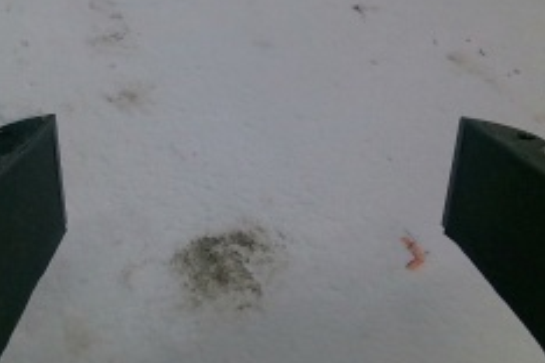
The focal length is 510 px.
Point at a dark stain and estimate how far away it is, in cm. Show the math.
Position in the image: (224, 261)
Endpoints: (173, 267), (271, 267)
Size in pixels = 271 − 173 = 98 px
Physical size ≈ 2.7 cm
Depth = focal length × physical size / size in pixels = 510 × 2.7 / 98 = 14.1 cm
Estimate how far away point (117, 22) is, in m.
0.22
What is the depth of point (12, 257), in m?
0.08
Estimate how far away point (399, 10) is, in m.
0.25
